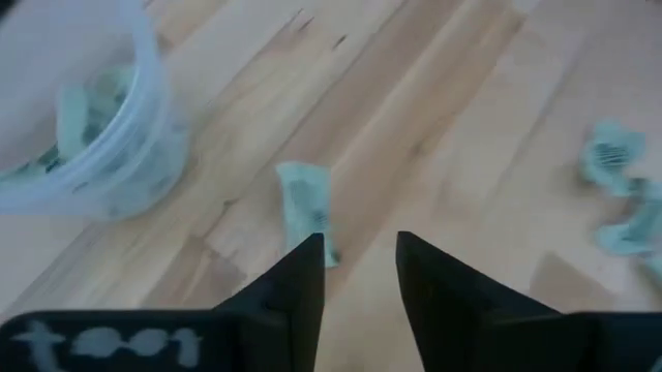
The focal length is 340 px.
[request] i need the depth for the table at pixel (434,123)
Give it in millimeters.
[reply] It's roughly 215 millimeters from the lens.
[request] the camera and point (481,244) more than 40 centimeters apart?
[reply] no
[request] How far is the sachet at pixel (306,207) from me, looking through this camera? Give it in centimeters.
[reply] Looks like 19.3 centimeters.
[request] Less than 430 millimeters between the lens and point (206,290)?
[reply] yes
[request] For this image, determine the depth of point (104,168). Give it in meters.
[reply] I'd estimate 0.119 meters.
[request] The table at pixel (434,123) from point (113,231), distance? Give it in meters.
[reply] Around 0.201 meters, point to point.
